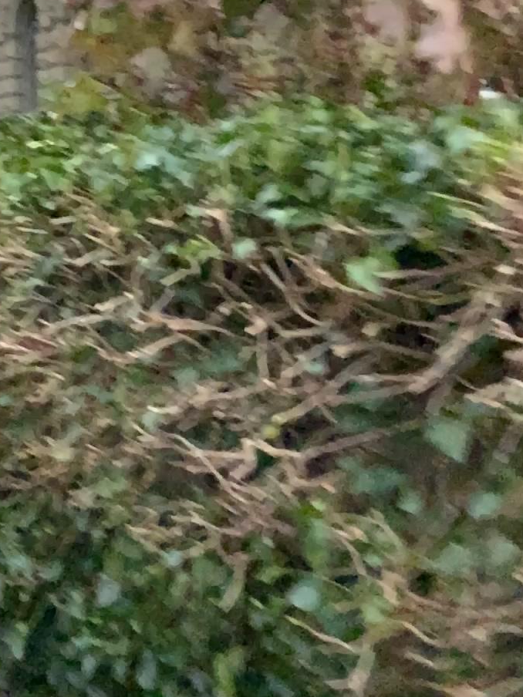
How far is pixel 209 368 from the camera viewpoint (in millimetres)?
2545

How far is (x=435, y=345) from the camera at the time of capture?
193cm

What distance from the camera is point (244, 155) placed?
8.17ft

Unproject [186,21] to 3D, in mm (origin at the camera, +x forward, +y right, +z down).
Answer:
(3371, -209, -914)

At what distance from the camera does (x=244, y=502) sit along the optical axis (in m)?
2.09

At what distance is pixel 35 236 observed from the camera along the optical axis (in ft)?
10.2

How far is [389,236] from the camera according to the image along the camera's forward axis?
195 centimetres

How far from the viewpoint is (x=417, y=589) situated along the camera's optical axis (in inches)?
83.6

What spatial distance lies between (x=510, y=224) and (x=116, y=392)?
46.2 inches

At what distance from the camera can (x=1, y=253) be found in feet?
10.5

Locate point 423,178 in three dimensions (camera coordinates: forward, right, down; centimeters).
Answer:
(198, 26, -27)

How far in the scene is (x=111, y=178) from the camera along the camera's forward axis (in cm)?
277

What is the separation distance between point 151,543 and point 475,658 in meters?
0.86

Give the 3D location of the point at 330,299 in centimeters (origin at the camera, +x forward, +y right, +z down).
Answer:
(235, 13, -9)
